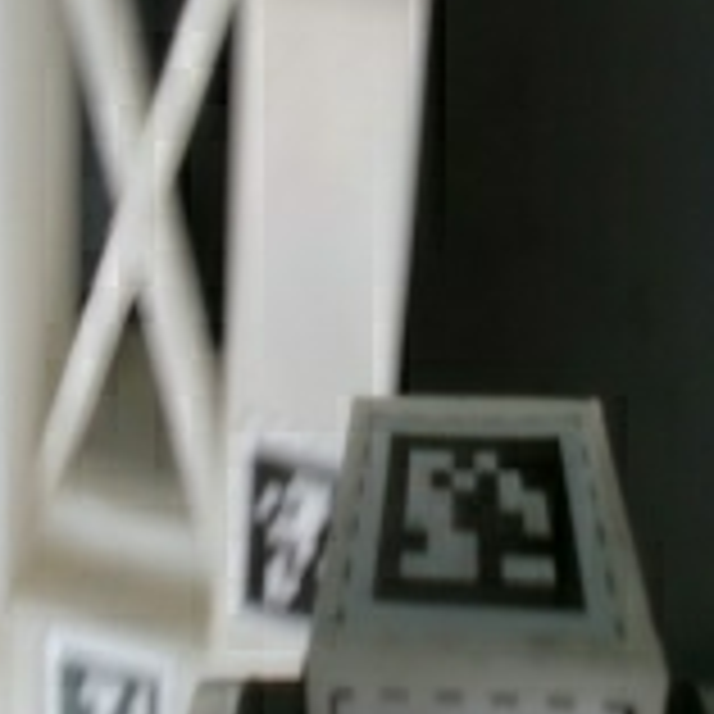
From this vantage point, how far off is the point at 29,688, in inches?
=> About 5.6in.
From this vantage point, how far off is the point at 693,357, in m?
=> About 0.227m.
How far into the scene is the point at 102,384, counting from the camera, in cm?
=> About 15.0cm.
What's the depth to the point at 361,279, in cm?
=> About 12.8cm.
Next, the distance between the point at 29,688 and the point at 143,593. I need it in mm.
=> About 22mm.
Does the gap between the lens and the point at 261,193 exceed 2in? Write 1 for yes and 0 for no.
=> 1
